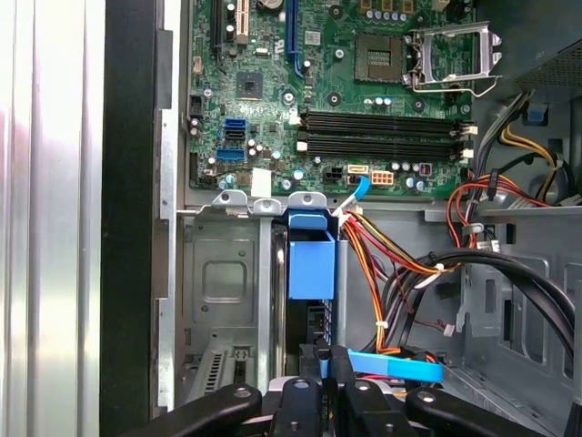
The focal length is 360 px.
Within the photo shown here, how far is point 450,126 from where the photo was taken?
0.32 meters

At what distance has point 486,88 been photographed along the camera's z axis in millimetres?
307

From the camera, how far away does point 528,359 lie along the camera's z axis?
255mm

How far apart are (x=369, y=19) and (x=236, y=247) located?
23.3 cm

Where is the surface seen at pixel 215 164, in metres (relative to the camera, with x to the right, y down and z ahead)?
(-0.063, -0.049, 0.301)

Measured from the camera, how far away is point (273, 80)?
307 millimetres

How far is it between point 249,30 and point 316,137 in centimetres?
10.8

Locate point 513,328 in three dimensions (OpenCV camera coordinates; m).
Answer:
(0.207, 0.098, 0.331)

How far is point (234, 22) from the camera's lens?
299 millimetres

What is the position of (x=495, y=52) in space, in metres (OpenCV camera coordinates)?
(0.173, -0.145, 0.302)

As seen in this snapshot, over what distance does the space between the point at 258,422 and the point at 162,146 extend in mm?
109

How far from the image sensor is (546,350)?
0.24 metres

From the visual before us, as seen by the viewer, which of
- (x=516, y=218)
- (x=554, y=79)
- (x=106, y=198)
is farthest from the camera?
(x=554, y=79)

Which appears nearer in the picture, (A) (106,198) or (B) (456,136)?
(A) (106,198)

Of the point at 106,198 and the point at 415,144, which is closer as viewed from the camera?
the point at 106,198

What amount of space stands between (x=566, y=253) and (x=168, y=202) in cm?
23.9

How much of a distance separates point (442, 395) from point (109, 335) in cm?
12.2

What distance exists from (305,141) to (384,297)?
0.462ft

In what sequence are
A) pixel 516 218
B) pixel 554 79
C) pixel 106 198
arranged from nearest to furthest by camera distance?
pixel 106 198 < pixel 516 218 < pixel 554 79

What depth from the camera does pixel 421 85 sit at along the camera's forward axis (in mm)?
319

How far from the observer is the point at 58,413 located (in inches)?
12.02

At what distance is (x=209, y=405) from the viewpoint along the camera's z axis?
0.332 feet
